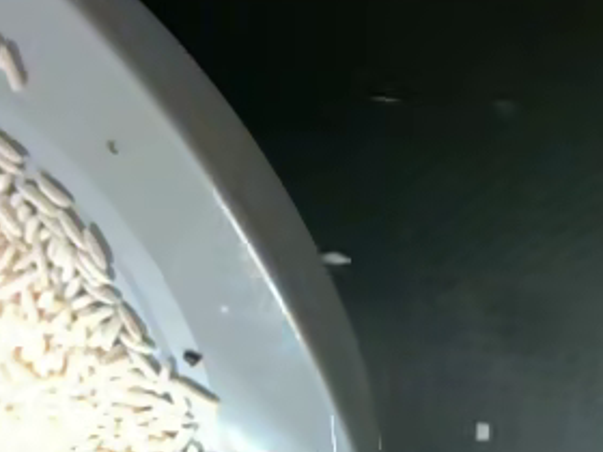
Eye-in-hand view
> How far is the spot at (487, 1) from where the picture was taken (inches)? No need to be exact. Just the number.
7
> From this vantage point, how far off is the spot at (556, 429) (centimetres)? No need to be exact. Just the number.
21
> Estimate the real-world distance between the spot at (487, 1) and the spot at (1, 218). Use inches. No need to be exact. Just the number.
5
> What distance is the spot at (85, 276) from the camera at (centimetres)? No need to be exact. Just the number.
11
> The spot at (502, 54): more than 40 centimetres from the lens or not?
nope
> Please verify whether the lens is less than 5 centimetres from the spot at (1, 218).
nope
